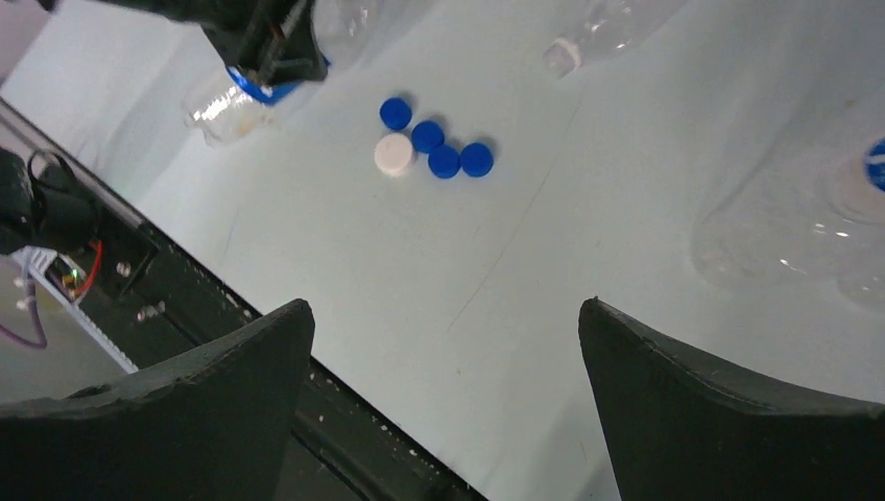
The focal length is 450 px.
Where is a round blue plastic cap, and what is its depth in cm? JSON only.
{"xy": [444, 161], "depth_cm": 41.8}
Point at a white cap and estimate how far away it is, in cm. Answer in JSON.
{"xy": [395, 151], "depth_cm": 42.8}
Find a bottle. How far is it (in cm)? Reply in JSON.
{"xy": [619, 21], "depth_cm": 37.0}
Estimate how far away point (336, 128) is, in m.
0.459
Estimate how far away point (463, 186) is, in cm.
41.9
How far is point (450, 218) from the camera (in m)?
0.417
